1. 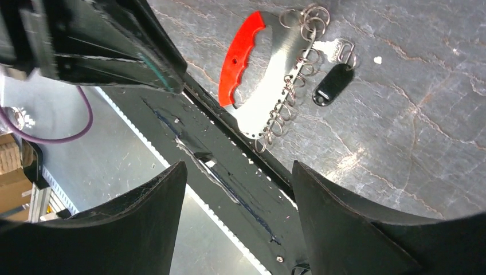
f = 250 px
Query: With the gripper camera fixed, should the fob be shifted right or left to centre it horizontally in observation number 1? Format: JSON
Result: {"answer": "left"}
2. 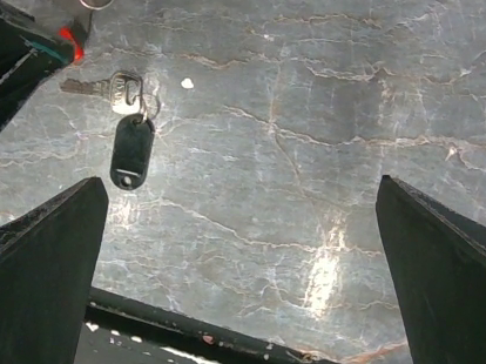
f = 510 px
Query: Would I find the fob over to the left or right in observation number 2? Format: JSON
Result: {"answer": "left"}
